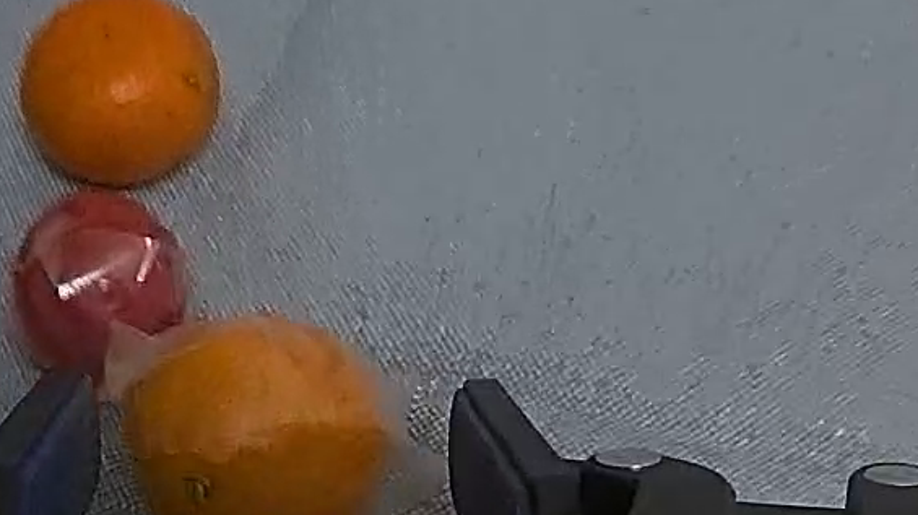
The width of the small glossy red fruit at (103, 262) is three centimetres.
